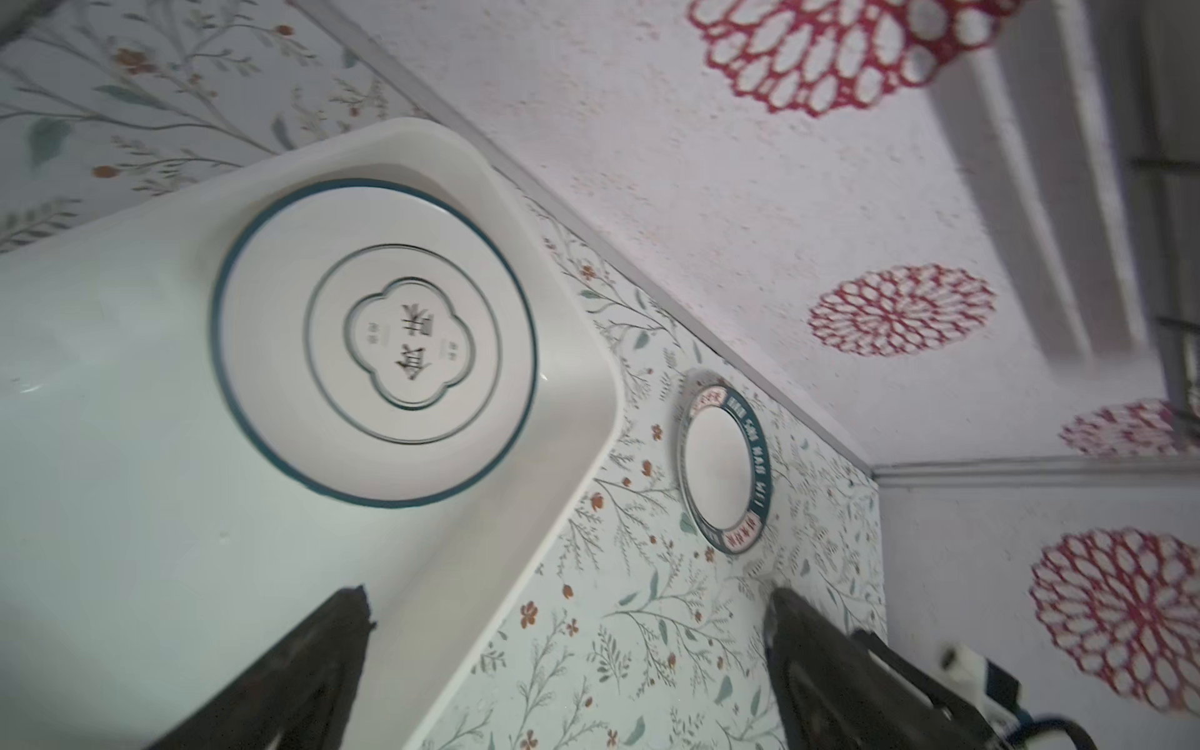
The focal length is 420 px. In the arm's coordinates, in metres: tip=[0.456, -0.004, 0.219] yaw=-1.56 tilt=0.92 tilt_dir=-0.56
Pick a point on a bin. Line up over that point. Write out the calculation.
Bin: pixel (117, 519)
Where the gripper would land: (359, 538)
Offset right in the image ≈ -0.109 m
Offset up in the image ≈ 0.013 m
Image right, in the arm's axes = (cos(yaw), sin(yaw)) = (cos(-1.56), sin(-1.56)) = (0.011, -1.000)
Image up, in the arm's axes = (-sin(yaw), cos(yaw)) = (1.000, 0.011)
Move = offset right × image right + offset up × image up = -0.109 × (0.011, -1.000) + 0.013 × (1.000, 0.011) = (0.012, 0.109) m
Target = tip + move = (0.456, -0.004) + (0.012, 0.109) = (0.468, 0.105) m
Length of the move = √(0.012² + 0.109²) = 0.110 m
Lined up before the move (within 0.02 m)? 0.110 ≥ 0.02, so no
